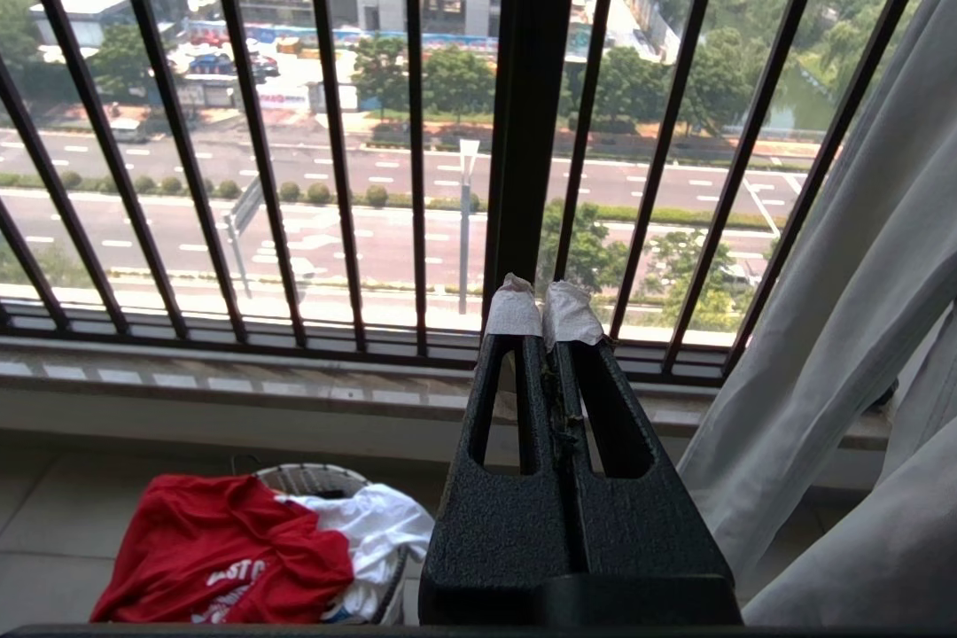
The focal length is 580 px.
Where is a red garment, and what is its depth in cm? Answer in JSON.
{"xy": [229, 559], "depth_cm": 83.4}
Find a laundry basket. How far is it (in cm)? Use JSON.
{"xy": [305, 479], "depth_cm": 100.3}
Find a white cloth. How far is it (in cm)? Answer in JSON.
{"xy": [379, 517], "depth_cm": 90.9}
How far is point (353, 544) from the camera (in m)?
0.871
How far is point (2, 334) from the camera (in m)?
1.247
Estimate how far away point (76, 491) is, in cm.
131.4
